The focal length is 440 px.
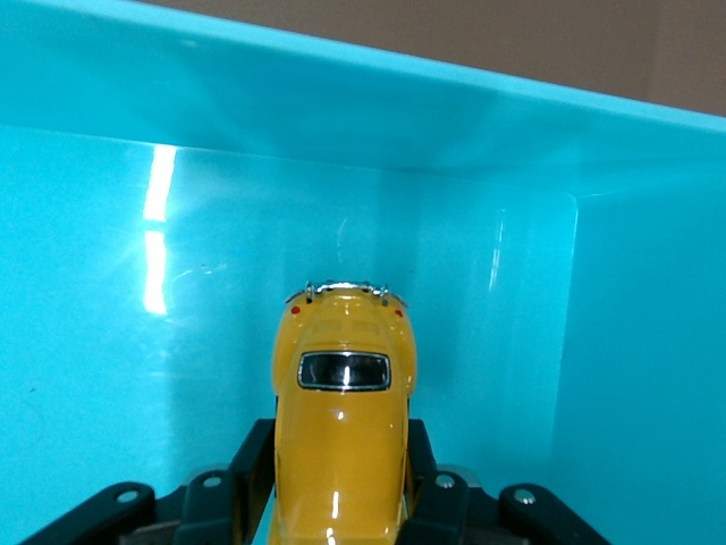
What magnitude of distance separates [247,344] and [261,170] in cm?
7.8

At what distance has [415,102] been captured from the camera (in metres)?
0.124

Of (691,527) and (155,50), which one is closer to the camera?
(155,50)

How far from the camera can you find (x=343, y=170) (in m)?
0.198

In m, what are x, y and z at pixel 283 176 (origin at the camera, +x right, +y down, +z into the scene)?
(-0.037, -0.044, 0.192)

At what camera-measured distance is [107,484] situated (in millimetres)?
191

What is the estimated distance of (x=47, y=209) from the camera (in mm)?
174

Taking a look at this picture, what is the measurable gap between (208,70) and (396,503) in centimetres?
12.8

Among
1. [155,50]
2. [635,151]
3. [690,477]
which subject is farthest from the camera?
[690,477]

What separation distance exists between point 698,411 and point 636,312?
46mm

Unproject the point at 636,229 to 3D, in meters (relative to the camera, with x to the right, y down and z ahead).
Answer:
(0.122, -0.021, 0.197)

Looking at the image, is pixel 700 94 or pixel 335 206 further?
pixel 700 94

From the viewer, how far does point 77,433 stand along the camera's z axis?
18.7cm

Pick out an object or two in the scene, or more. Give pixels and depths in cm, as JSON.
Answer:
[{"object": "car", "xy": [343, 426], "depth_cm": 12.3}, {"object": "bin", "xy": [342, 102], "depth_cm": 12.8}]

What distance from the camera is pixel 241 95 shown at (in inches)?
5.00

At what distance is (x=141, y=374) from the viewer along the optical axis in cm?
19.1

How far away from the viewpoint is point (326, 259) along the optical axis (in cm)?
20.2

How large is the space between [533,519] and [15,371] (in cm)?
20.0
